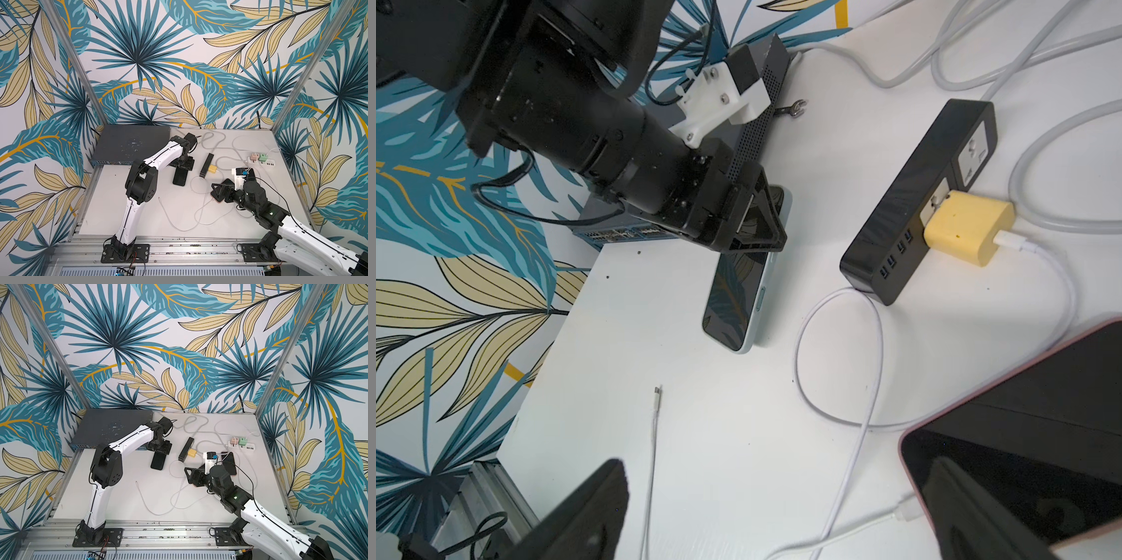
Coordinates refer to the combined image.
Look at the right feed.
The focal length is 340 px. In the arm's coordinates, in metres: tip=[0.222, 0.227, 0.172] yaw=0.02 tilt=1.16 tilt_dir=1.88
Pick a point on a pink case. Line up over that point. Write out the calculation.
Pink case: at (1082, 430)
Where the gripper would land: (924, 510)
Error right in the picture ≈ 0.090 m
Error up in the picture ≈ 0.030 m
Picture right, in the arm's axes = (cos(yaw), sin(yaw)) = (cos(0.02), sin(0.02)) = (1.000, 0.020)
Picture up, in the arm's axes = (-sin(yaw), cos(yaw)) = (-0.020, 1.000)
Move = error right × picture right + error up × picture up = 0.090 × (1.000, 0.020) + 0.030 × (-0.020, 1.000) = (0.089, 0.032) m
Goal = tip + move = (0.222, 0.227) + (0.089, 0.032) = (0.311, 0.259) m
Length of the move = √(0.089² + 0.032²) = 0.095 m
Lined up before moving (within 0.02 m)? 0.095 ≥ 0.02, so no
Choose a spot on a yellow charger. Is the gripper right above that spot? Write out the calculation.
Yellow charger: at (967, 233)
Where the gripper would land: (924, 510)
Error right in the picture ≈ 0.073 m
Error up in the picture ≈ 0.150 m
Picture right, in the arm's axes = (cos(yaw), sin(yaw)) = (cos(0.02), sin(0.02)) = (1.000, 0.020)
Picture up, in the arm's axes = (-sin(yaw), cos(yaw)) = (-0.020, 1.000)
Move = error right × picture right + error up × picture up = 0.073 × (1.000, 0.020) + 0.150 × (-0.020, 1.000) = (0.070, 0.151) m
Goal = tip + move = (0.222, 0.227) + (0.070, 0.151) = (0.292, 0.378) m
Length of the move = √(0.070² + 0.151²) = 0.166 m
Lined up (within 0.02 m)? 0.166 ≥ 0.02, so no
